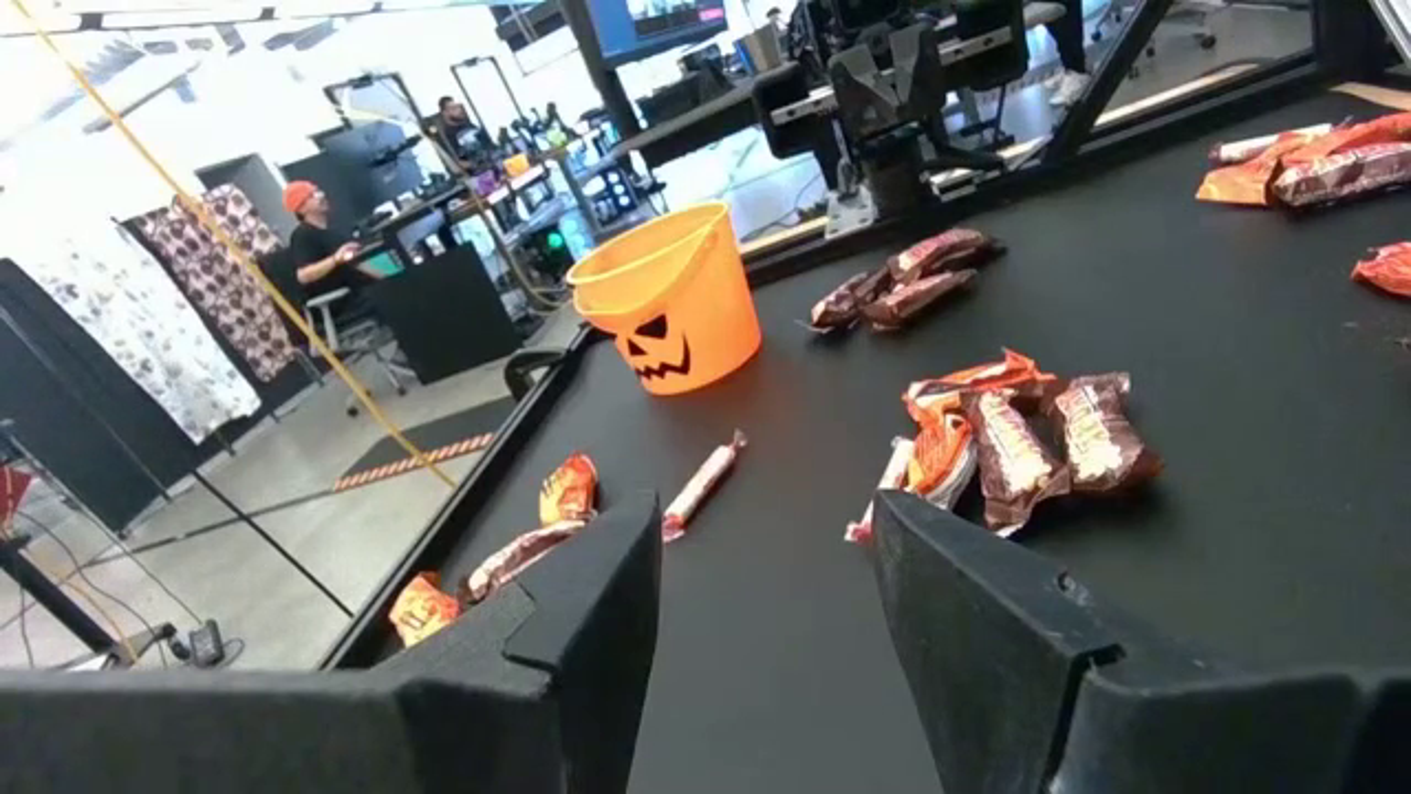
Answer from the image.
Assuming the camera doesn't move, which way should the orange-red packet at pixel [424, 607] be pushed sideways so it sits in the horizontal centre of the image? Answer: right
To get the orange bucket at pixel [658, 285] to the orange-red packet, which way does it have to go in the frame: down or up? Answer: down
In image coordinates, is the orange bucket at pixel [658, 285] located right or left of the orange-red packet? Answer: right
